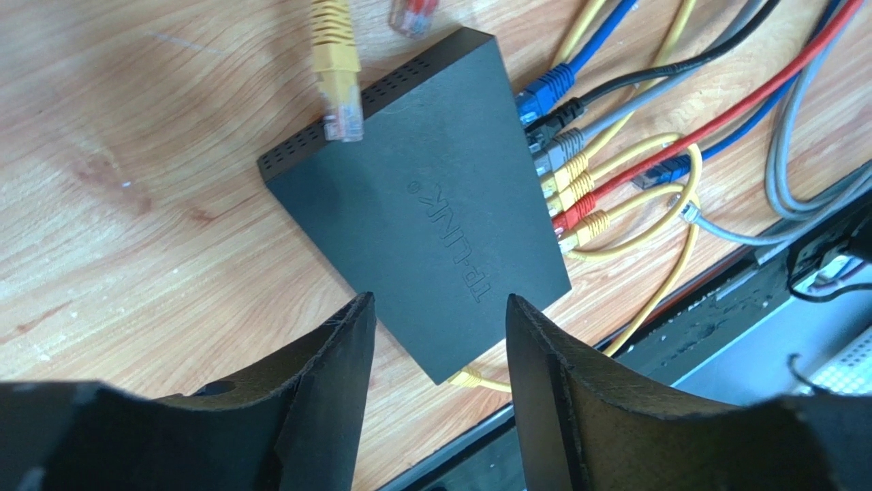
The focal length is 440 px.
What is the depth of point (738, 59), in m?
0.265
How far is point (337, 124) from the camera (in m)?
0.144
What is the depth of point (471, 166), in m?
0.188
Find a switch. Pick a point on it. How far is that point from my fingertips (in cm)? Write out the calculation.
Where the fingertips would meet: at (440, 306), depth ≈ 14.9 cm
Switch: at (430, 205), depth ≈ 18.9 cm
Ahead = object depth - fingertip depth = 18.9 - 14.9 = 4.0 cm
Right of the fingertips ≈ -0.4 cm
Down from the fingertips ≈ -3.8 cm
Distance = √(ahead² + right² + down²) = √(4.0² + (-0.4)² + (-3.8)²) = 5.5 cm
